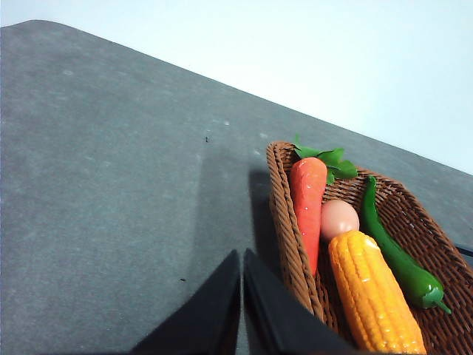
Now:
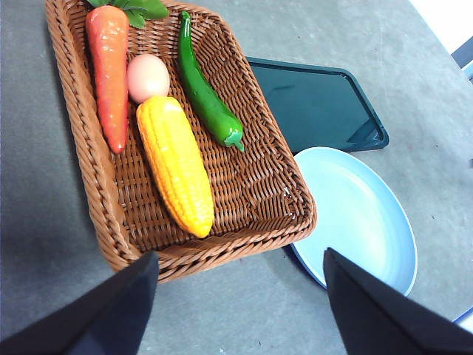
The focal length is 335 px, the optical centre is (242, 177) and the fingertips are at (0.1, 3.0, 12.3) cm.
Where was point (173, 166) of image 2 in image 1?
[377, 299]
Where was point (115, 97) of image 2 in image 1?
[311, 228]
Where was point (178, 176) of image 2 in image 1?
[384, 312]
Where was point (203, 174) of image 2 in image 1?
[412, 319]
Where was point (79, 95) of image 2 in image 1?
[291, 209]
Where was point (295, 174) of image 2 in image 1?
out of view
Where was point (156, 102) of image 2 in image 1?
[355, 234]
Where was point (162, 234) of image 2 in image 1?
out of view
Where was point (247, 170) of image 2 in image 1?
[452, 344]
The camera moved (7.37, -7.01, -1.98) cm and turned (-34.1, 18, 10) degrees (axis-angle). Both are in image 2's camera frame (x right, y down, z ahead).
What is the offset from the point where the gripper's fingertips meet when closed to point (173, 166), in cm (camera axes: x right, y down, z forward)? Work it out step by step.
Match in image 1: (377, 299)
Lens distortion: small
With the camera's turn undone = (377, 299) rotated by (34.1, -18, -10) degrees = (262, 77)
Parallax in x = 262 − 173 = 89 px
Pixels from centre = 262 − 242 = 20 px
Depth = (focal length × move right − pixels from centre × move ahead) ÷ parallax = (335 × 7.37 − 20 × (-1.98)) ÷ 89 = (2468.95 − (-39.6)) ÷ 89 = 2508.55 ÷ 89 = 28.2 cm
Right of the camera = (x − centre x) × depth ÷ focal length = (173 − 242) × 28.2 ÷ 335 = -5.8 cm
Down from the camera = (y − centre y) × depth ÷ focal length = (166 − 177) × 28.2 ÷ 335 = -0.9 cm
Offset = (right, down, depth) − fingertips = (-5.8, -0.9, 28.2) − (0.1, 3.0, 12.3) = (-5.9, -3.9, 15.9) cm
Between the fingers? no
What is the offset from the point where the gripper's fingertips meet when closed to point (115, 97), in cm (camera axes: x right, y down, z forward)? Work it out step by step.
Match in image 1: (311, 228)
Lens distortion: small
With the camera's turn undone = (311, 228) rotated by (34.1, -18, -10) degrees = (193, 13)
Parallax in y = 13 − 97 = -84 px
Pixels from centre = 13 − 177 = -164 px
Depth = (focal length × move down − pixels from centre × move ahead) ÷ parallax = (335 × (-7.01) − (-164) × (-1.98)) ÷ (-84) = (-2348.35 − 324.72) ÷ (-84) = -2673.07 ÷ (-84) = 31.8 cm
Right of the camera = (x − centre x) × depth ÷ focal length = (115 − 242) × 31.8 ÷ 335 = -12.1 cm
Down from the camera = (y − centre y) × depth ÷ focal length = (97 − 177) × 31.8 ÷ 335 = -7.6 cm
Offset = (right, down, depth) − fingertips = (-12.1, -7.6, 31.8) − (0.1, 3.0, 12.3) = (-12.2, -10.6, 19.5) cm
Between the fingers? no
